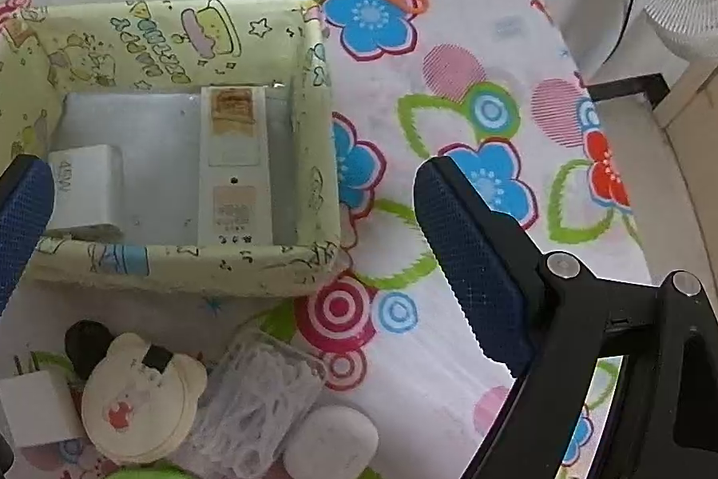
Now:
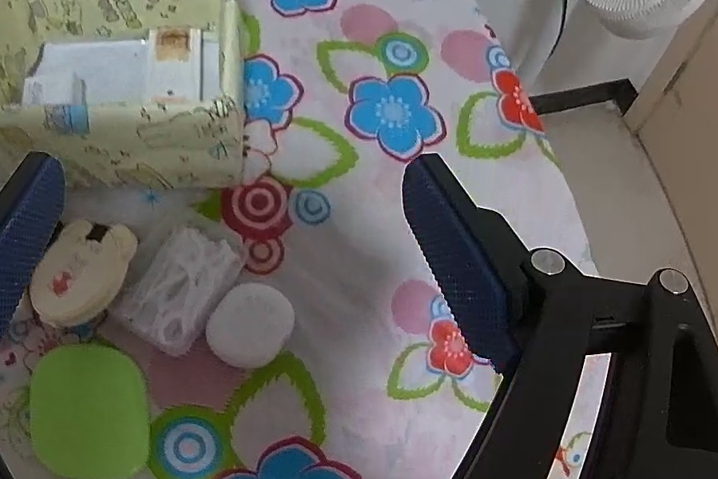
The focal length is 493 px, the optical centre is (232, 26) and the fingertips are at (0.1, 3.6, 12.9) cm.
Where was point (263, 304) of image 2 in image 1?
[346, 434]
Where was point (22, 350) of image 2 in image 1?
[77, 470]
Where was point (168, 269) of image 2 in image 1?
[241, 398]
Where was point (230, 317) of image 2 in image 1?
[311, 447]
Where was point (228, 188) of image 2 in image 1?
[305, 295]
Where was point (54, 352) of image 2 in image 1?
[115, 476]
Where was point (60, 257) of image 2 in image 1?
[113, 379]
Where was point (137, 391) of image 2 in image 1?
out of view
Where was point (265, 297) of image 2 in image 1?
[349, 424]
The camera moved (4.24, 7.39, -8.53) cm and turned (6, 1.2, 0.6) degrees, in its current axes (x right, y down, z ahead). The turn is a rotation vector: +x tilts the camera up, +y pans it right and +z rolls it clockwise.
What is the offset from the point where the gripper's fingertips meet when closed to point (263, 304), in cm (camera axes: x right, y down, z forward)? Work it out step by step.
In image 1: (346, 434)
Lens distortion: too large to triangulate
Depth by eye ≈ 25.4 cm
Right of the camera ≈ 1.8 cm
Down from the camera ≈ 16.2 cm
From the fingertips = (right, down, depth) - fingertips = (1.8, 16.2, 25.4) - (0.1, 3.6, 12.9) = (1.7, 12.6, 12.5) cm
Between the fingers? no
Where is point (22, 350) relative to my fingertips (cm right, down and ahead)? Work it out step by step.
In image 1: (77, 470)
Lens distortion: too large to triangulate
Depth by eye ≈ 24.7 cm
Right of the camera ≈ -13.6 cm
Down from the camera ≈ 20.9 cm
From the fingertips = (right, down, depth) - fingertips = (-13.6, 20.9, 24.7) - (0.1, 3.6, 12.9) = (-13.7, 17.3, 11.8) cm
Between the fingers? no
